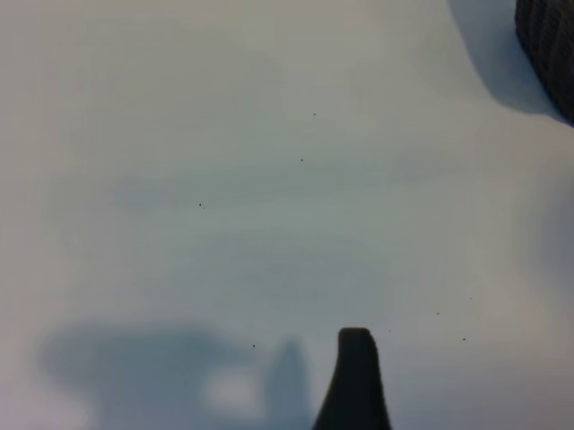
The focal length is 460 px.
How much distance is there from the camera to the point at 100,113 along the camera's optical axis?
14.34 inches

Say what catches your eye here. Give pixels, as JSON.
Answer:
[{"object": "basket", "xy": [548, 44]}]

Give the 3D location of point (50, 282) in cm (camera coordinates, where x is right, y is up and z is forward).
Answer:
(-15.3, -5.0, 29.6)

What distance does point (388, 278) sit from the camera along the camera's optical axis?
0.300 meters

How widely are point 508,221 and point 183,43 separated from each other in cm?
29.8

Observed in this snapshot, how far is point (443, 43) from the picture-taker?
40.7cm

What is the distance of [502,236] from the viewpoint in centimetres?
31.6

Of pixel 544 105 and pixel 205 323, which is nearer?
pixel 205 323

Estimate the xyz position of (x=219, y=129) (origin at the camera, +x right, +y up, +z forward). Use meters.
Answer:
(-0.057, 0.057, 0.358)

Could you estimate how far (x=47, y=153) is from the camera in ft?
1.131

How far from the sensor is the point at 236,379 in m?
0.269

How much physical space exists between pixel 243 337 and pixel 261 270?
4.4 cm

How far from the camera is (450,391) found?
0.877 ft

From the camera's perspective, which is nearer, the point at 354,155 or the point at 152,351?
the point at 152,351

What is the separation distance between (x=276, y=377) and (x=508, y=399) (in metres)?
0.132

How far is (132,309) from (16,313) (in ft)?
0.229

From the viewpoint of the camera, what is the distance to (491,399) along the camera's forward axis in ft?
0.870
